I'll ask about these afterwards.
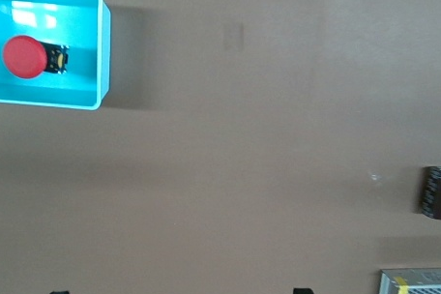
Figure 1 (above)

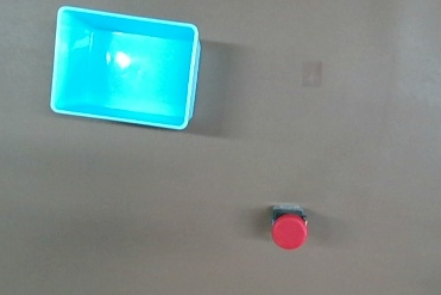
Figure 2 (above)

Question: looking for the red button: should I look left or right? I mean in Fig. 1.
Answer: left

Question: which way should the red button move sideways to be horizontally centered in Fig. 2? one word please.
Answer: left

